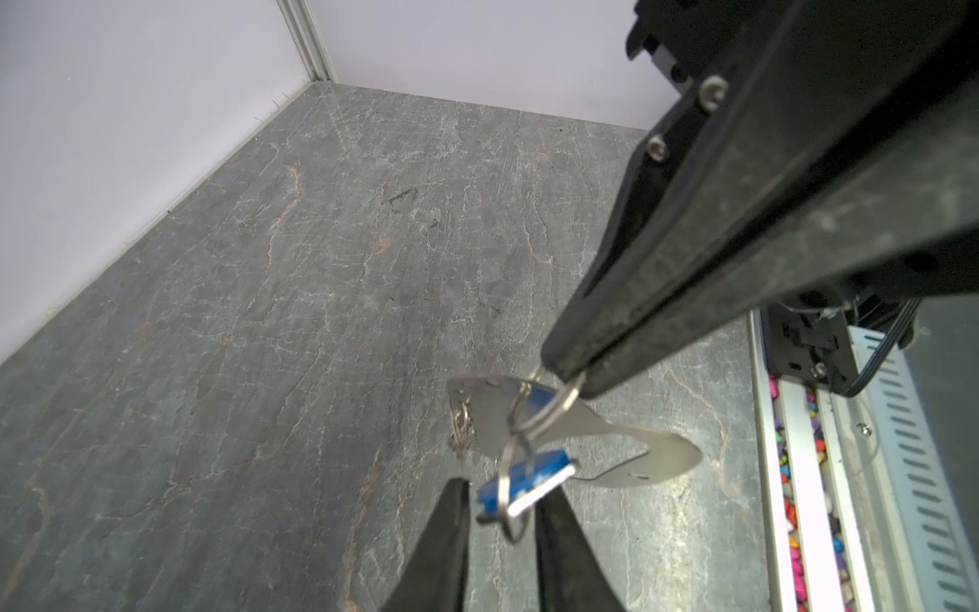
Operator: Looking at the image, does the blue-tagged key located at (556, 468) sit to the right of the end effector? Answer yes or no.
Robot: yes
